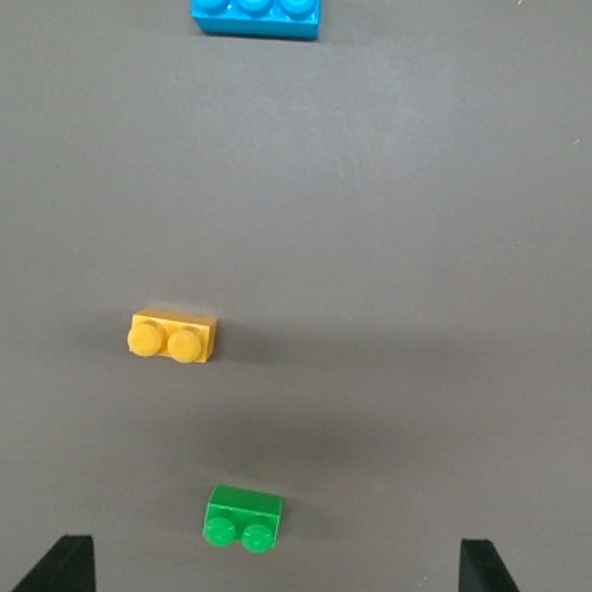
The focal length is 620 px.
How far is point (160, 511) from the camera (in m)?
0.563
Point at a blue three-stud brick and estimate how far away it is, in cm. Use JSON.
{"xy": [254, 3], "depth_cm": 43.7}
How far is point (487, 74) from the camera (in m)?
0.497
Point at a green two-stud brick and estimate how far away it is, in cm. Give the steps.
Location: (243, 517)
Endpoints: (206, 513), (280, 525)
Apparent span = √((280 - 206)² + (525 - 513)²) = 75 px
True span ≈ 6.4 cm
Depth = focal length × true span / apparent span = 620 × 6.4 / 75 = 52.9 cm
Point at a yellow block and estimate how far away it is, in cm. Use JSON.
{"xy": [174, 337], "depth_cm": 48.2}
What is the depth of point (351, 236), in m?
0.520
